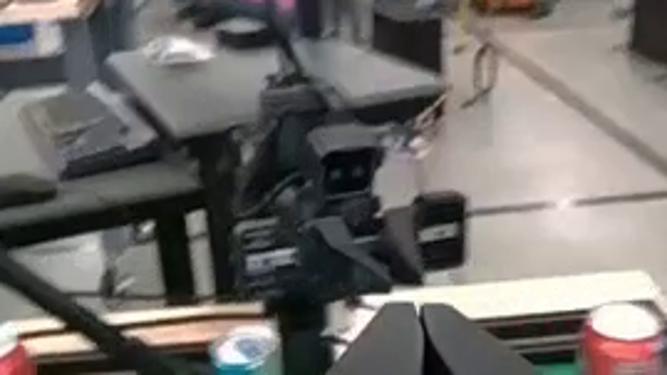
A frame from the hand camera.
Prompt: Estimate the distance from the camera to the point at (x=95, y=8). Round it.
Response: Approx. 8 feet.

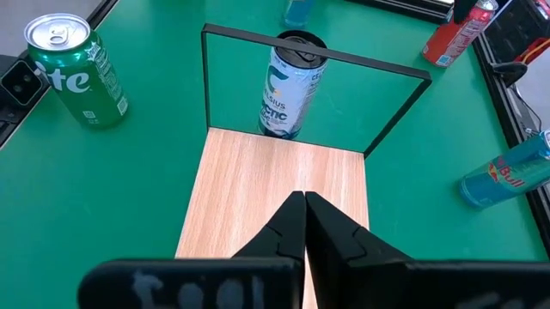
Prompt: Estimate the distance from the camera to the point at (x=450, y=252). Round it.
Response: Approx. 1 foot.

